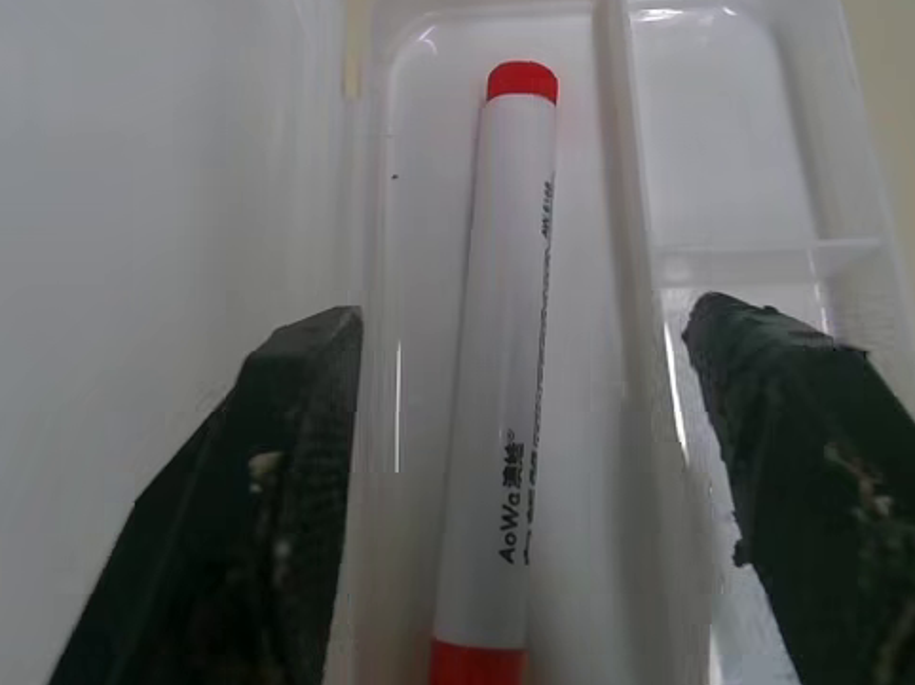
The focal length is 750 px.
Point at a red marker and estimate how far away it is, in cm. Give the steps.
Pixel: (505, 376)
Edges: (456, 385), (541, 393)
Apparent size = sqrt((541 - 456)^2 + (393 - 385)^2) = 85 px
Actual size ≈ 1.5 cm
Depth = focal length * actual size / apparent size = 750 * 1.5 / 85 = 13.2 cm
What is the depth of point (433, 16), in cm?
16.0
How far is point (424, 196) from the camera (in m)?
0.145
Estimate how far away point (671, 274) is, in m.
0.137
